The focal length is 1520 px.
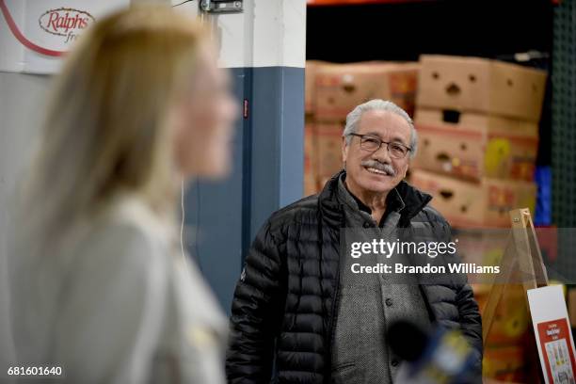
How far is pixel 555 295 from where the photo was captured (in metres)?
6.17

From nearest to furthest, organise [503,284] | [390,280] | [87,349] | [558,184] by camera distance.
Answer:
1. [87,349]
2. [390,280]
3. [503,284]
4. [558,184]

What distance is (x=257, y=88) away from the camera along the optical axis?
636 cm

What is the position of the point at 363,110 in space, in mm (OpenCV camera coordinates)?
(260, -280, 5231)

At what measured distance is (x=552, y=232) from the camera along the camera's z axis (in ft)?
26.7

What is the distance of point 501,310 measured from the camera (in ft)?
24.0

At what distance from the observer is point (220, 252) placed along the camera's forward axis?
6.46 m

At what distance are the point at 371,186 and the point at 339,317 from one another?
477 millimetres

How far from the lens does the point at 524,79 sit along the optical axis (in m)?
8.47

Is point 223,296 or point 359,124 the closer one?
point 359,124

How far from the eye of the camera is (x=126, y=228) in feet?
5.90

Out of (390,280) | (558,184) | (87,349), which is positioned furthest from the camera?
(558,184)

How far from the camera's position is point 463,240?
7598mm

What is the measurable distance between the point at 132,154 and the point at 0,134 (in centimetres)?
479

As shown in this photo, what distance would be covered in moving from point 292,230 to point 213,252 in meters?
1.58

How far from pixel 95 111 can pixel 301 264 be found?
3.04 metres

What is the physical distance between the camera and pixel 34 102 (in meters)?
6.55

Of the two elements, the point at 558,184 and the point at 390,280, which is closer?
the point at 390,280

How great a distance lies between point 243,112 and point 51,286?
456cm

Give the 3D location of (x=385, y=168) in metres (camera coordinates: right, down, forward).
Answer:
(0.32, -0.08, 5.05)

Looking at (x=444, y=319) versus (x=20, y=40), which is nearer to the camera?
(x=444, y=319)

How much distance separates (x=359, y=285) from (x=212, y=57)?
289 centimetres

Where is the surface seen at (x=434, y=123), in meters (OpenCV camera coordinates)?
(0.81, -0.38, 8.46)
